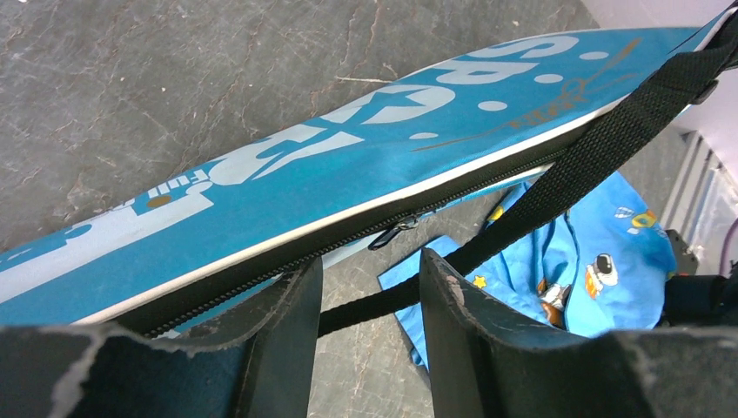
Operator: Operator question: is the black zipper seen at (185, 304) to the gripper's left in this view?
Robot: Yes.
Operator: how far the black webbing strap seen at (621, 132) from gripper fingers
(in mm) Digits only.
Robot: 112
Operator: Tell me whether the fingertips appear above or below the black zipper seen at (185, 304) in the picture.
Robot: Above.
